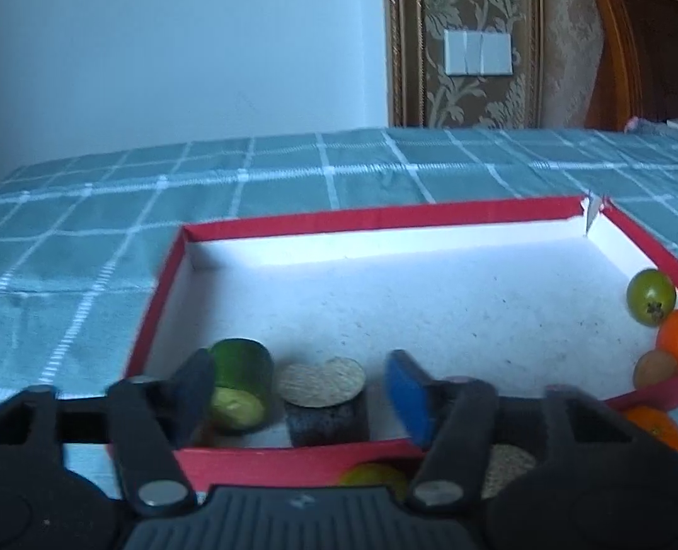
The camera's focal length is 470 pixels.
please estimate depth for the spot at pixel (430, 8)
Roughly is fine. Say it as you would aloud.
seventy-eight centimetres
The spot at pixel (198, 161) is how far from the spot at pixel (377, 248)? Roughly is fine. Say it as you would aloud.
thirty-two centimetres
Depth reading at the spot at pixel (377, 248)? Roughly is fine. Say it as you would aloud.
thirty-three centimetres
